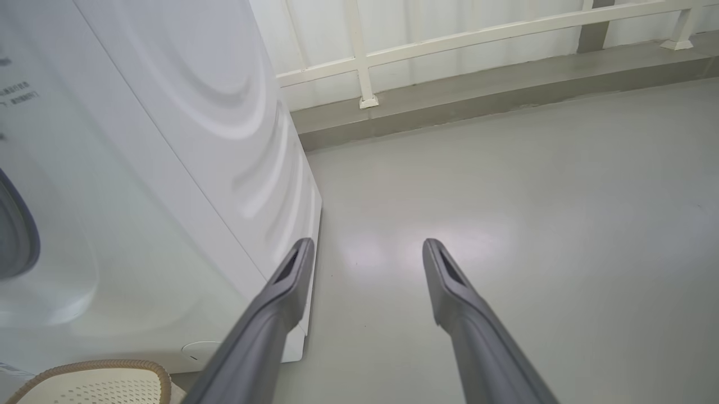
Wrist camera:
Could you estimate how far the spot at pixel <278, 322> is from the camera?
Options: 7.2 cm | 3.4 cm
7.2 cm
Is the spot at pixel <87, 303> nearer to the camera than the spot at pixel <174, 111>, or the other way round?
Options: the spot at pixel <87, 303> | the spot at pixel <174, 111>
the spot at pixel <174, 111>
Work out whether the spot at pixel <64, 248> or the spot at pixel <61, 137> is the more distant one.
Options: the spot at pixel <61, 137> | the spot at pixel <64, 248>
the spot at pixel <64, 248>
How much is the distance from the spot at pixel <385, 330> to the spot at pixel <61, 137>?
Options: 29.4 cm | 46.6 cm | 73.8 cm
46.6 cm
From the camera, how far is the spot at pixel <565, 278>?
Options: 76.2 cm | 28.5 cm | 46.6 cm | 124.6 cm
46.6 cm
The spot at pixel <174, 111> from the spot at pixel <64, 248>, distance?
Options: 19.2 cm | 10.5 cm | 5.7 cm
19.2 cm
